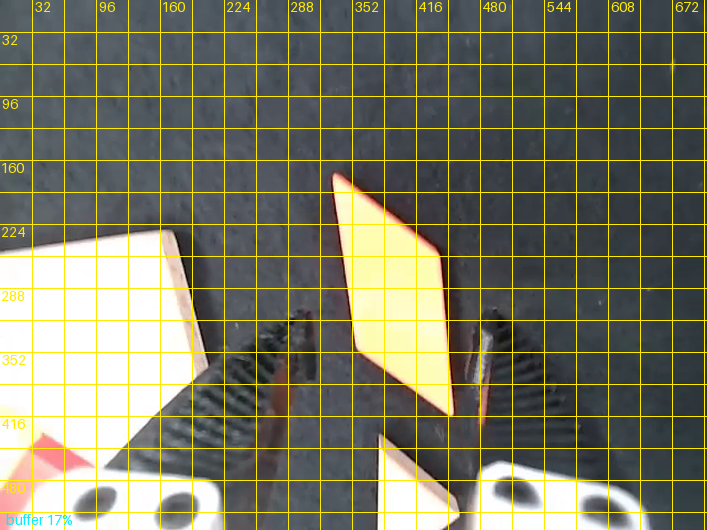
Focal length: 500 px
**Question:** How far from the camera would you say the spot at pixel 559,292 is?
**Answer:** 13.8 cm

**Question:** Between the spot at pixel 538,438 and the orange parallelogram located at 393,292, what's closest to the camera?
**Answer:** the spot at pixel 538,438

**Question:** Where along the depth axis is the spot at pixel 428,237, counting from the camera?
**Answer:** 13.6 cm

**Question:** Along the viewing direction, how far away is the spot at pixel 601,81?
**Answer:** 12.3 cm

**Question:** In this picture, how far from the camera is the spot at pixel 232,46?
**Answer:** 12.8 cm

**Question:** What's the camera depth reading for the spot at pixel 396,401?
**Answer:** 15.1 cm

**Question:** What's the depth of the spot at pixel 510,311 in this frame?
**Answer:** 14.0 cm

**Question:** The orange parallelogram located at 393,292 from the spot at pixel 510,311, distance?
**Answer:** 3.4 cm

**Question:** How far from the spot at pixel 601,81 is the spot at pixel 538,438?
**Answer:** 8.8 cm

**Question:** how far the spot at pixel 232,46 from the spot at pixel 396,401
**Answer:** 10.9 cm

